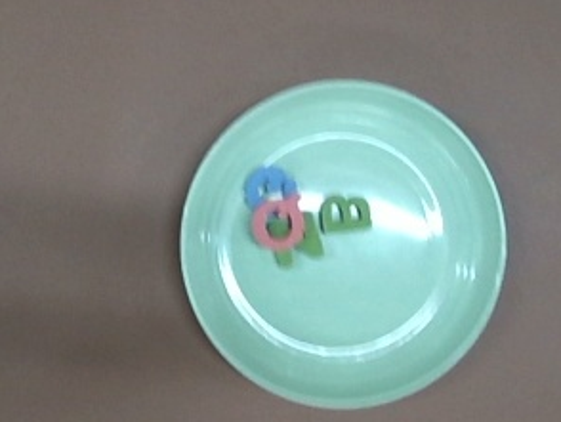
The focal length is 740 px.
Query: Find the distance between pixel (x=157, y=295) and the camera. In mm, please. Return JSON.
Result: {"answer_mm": 467}
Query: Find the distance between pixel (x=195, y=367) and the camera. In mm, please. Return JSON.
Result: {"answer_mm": 468}
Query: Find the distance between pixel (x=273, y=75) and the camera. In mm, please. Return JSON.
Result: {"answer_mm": 471}
